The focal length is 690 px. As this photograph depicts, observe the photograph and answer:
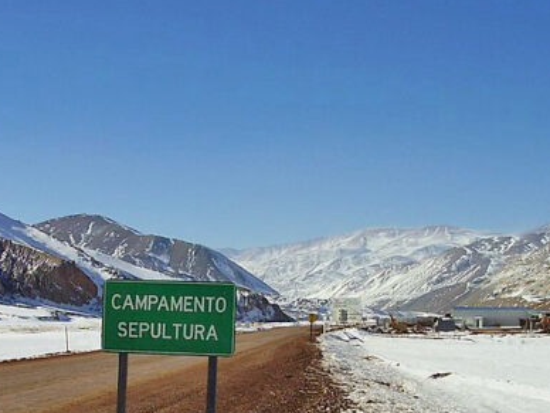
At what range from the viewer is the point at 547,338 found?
70.4 metres

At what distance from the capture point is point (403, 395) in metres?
22.9

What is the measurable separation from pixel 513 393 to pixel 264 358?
53.9ft

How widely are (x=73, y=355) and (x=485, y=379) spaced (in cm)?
2218

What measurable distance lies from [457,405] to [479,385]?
7.89m

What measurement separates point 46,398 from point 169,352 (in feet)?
32.4

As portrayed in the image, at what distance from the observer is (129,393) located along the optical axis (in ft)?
59.8

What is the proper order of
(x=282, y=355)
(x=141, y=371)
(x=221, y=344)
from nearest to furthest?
(x=221, y=344) < (x=141, y=371) < (x=282, y=355)

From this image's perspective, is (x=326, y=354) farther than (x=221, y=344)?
Yes

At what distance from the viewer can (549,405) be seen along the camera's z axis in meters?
22.3

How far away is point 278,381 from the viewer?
80.4ft

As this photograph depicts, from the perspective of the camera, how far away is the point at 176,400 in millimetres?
16678

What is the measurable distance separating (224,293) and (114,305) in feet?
5.12

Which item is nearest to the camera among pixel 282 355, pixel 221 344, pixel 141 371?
pixel 221 344

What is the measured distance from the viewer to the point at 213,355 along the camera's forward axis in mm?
8817

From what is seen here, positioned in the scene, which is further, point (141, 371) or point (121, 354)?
point (141, 371)

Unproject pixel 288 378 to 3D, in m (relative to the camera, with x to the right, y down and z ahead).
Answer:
(0.50, 6.63, 25.94)

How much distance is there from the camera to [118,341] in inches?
358

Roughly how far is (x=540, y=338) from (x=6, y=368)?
59223 mm

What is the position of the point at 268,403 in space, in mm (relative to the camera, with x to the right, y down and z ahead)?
(-174, 5220, 17691)

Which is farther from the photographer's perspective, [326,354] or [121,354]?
[326,354]

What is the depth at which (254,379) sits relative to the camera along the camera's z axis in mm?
24809

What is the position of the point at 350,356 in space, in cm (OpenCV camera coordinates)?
(501, 1015, 4560)
